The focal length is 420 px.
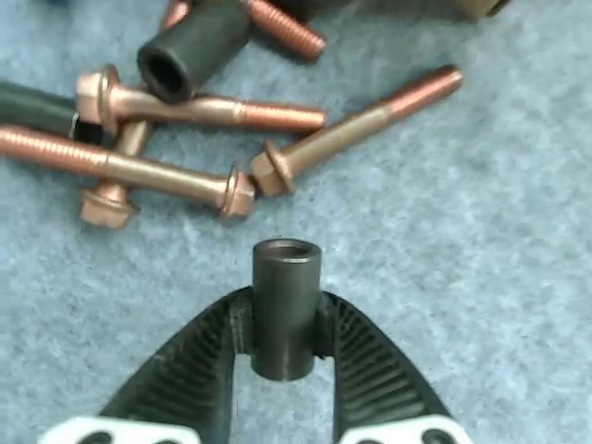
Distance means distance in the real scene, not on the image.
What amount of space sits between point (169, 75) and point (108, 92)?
0.059 ft

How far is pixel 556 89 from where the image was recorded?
0.146 meters

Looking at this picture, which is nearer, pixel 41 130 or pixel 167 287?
pixel 41 130

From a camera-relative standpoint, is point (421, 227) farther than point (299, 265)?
Yes

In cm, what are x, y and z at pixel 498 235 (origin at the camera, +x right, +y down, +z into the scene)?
(6.9, 0.5, 15.1)

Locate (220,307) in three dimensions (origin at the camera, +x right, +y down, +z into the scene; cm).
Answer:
(-2.3, 2.3, 11.3)

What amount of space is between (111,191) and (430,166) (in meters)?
0.109

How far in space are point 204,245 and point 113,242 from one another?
3.2 centimetres

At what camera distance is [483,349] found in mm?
155

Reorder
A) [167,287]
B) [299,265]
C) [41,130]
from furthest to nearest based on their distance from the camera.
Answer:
[167,287]
[41,130]
[299,265]

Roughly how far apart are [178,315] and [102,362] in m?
0.033

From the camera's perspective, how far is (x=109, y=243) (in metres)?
0.149

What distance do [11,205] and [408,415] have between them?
0.480 ft

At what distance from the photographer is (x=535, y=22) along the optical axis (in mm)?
143

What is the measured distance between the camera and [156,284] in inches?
5.93

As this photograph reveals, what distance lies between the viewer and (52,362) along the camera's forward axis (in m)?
0.152

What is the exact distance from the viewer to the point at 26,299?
0.150 meters

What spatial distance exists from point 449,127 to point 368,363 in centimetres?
9.1

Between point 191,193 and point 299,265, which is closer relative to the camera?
point 299,265

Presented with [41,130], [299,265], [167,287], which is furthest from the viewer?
[167,287]

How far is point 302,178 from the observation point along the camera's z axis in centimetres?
14.8

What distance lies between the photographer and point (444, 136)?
147 millimetres

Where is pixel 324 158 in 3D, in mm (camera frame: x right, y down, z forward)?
(6, -21, 140)
